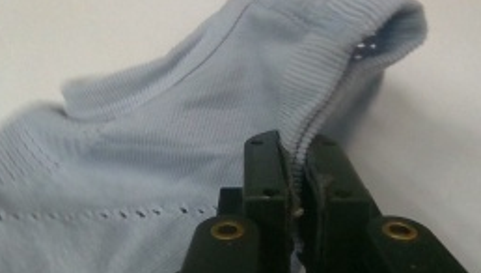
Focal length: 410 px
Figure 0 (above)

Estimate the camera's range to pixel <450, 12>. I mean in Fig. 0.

0.189 meters.

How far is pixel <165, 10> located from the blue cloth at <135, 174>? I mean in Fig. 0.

It's about 0.101 meters.

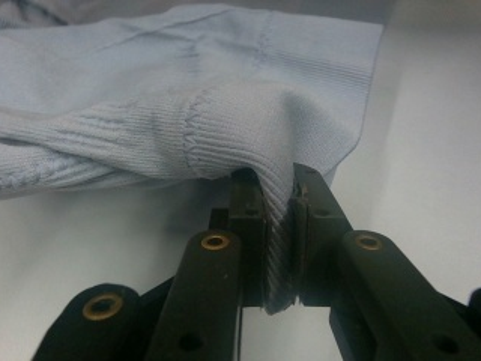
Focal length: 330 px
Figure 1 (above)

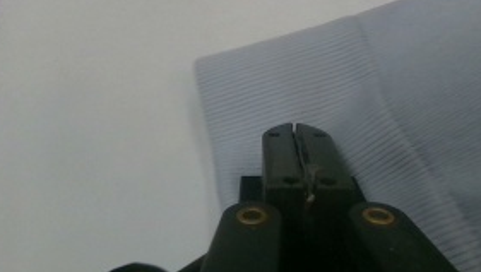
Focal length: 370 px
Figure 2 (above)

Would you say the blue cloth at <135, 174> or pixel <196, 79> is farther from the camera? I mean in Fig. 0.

I think pixel <196, 79>.

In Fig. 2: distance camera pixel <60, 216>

Its depth is about 0.130 meters.

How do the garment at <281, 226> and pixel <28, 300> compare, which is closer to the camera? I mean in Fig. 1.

The closer one is the garment at <281, 226>.

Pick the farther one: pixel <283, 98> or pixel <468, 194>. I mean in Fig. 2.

That would be pixel <283, 98>.

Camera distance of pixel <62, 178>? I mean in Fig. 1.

It's 0.113 meters away.

